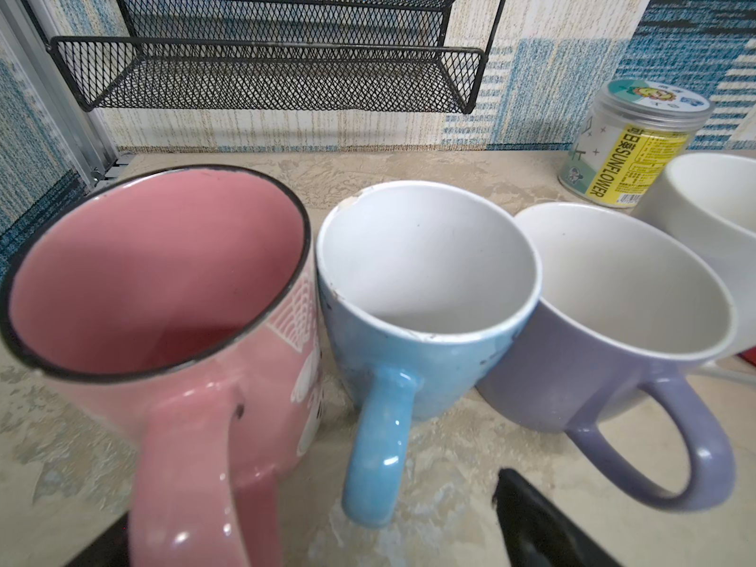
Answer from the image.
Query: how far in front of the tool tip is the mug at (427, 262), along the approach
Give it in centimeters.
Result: Roughly 8 centimetres.
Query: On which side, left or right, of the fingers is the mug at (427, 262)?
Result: I'm going with right.
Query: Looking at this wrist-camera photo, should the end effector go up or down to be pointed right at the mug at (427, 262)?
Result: Up, in the camera frame.
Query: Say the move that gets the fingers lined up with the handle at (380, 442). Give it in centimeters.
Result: I'd say 1 centimetre right and 1 centimetre up.
